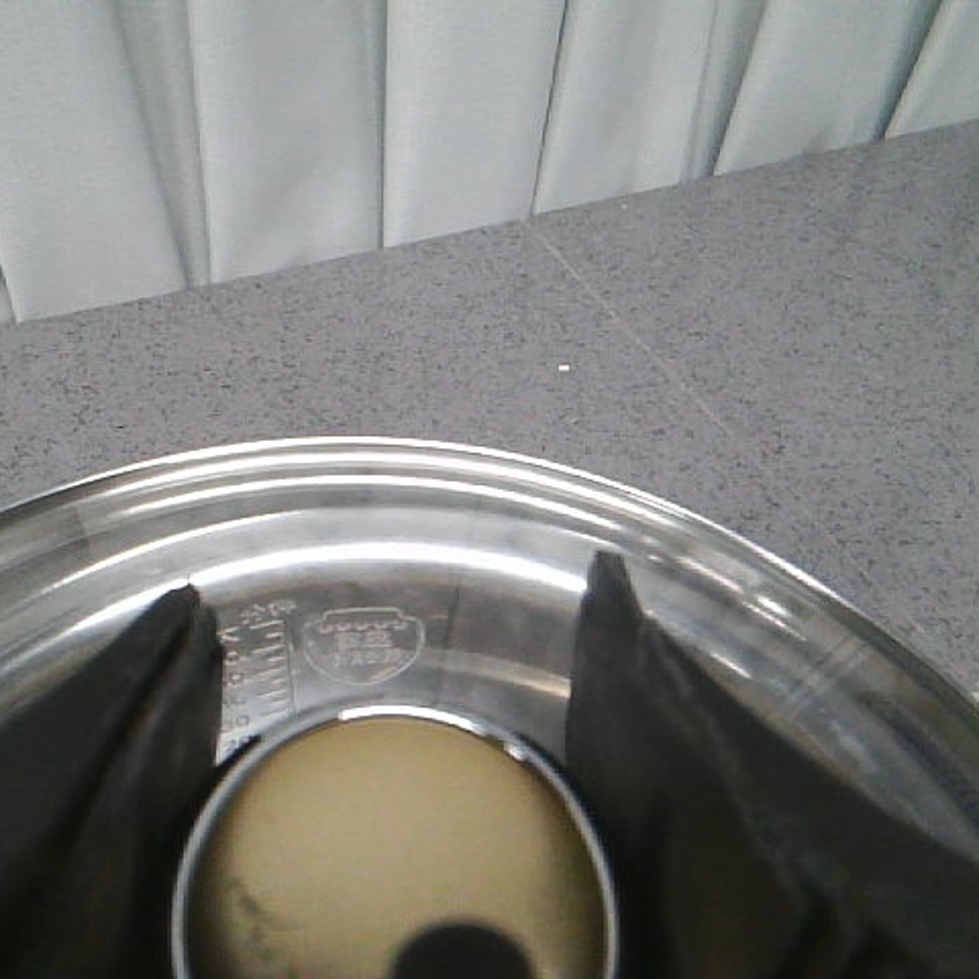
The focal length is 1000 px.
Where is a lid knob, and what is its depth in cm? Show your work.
Pixel: (398, 859)
Edge pixels: (188, 842), (600, 842)
Apparent size = 600 - 188 = 412 px
Actual size ≈ 3.9 cm
Distance from the camera = focal length · actual size / apparent size = 1000 · 3.9 / 412 = 9.5 cm
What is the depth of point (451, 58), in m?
0.479
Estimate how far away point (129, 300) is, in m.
0.492
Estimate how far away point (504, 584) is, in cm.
21.1
